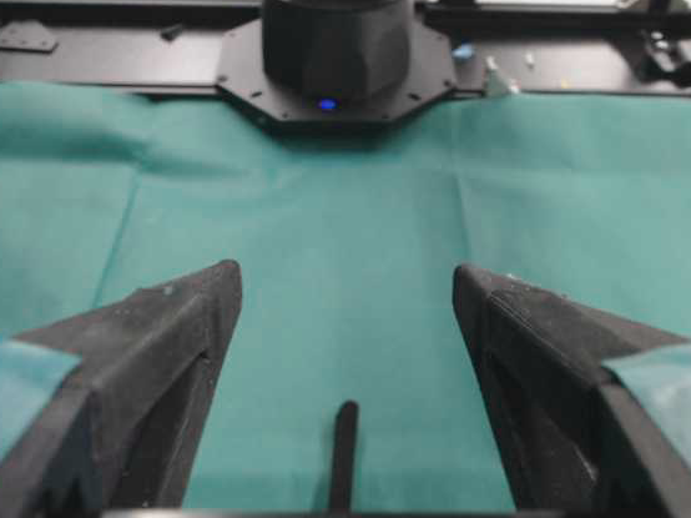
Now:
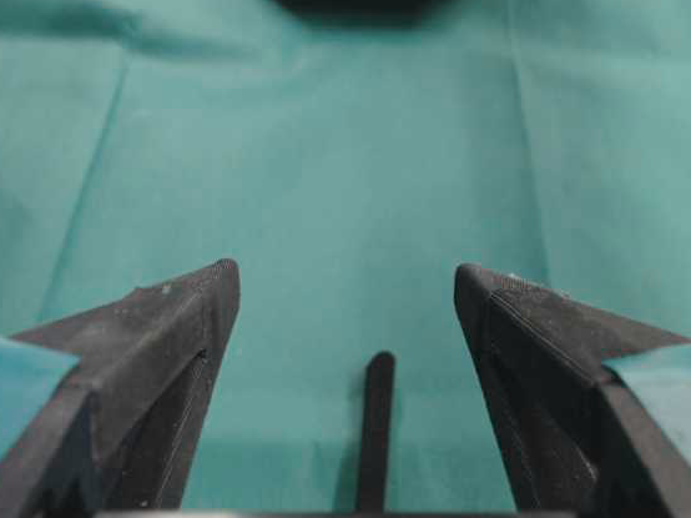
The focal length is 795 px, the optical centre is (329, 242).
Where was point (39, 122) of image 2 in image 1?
[64, 228]
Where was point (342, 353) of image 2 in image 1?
[316, 405]
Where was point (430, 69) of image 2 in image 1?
[388, 183]
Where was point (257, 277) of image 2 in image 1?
[246, 347]
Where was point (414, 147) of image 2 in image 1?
[375, 245]
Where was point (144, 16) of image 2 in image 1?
[151, 144]
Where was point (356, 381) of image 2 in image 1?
[326, 426]
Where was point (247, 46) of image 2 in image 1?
[237, 167]
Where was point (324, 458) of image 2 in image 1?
[301, 485]
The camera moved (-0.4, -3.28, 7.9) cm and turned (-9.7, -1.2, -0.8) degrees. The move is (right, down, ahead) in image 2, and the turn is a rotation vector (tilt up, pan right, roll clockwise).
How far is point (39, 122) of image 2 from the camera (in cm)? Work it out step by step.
Same point in image 1: (64, 228)
Lens distortion: small
With the camera's turn undone = (64, 228) rotated by (9.7, 1.2, 0.8) degrees = (79, 89)
Shift in x = 79 - 39 = 40 px
Pixels from centre = 79 - 329 = -250 px
Depth = (focal length * move right - pixels from centre * move ahead) / shift = (795 * (-0.4) - (-250) * 7.9) / 40 = (-318 - (-1975)) / 40 = 1657 / 40 = 41.4 cm
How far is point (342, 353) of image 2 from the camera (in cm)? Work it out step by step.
Same point in image 1: (316, 405)
Lens distortion: small
With the camera's turn undone = (316, 405) rotated by (9.7, 1.2, 0.8) degrees = (331, 268)
Shift in y = 268 - 353 = -85 px
Pixels from centre = 268 - 242 = 26 px
Depth = (focal length * move down - pixels from centre * move ahead) / shift = (795 * (-3.28) - 26 * 7.9) / (-85) = (-2607.6 - 205.4) / (-85) = -2813 / (-85) = 33.1 cm
